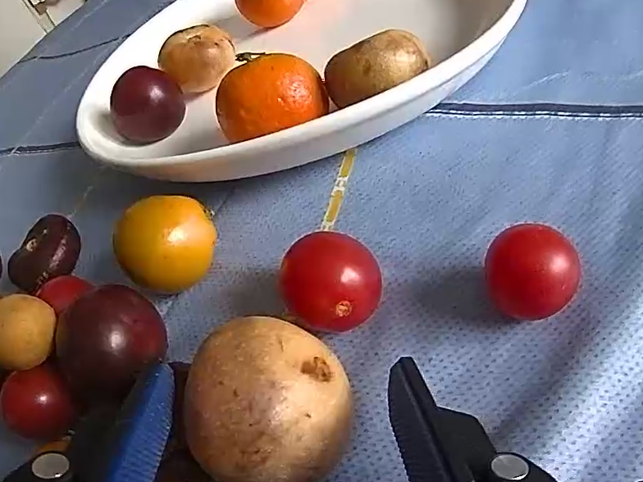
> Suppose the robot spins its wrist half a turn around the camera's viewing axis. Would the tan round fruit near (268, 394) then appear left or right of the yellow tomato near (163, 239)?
left
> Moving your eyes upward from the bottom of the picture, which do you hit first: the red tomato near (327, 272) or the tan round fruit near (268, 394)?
the tan round fruit
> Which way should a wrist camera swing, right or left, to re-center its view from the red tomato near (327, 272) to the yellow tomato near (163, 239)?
left
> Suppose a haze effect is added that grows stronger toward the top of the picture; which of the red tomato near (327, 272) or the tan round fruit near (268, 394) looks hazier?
the red tomato
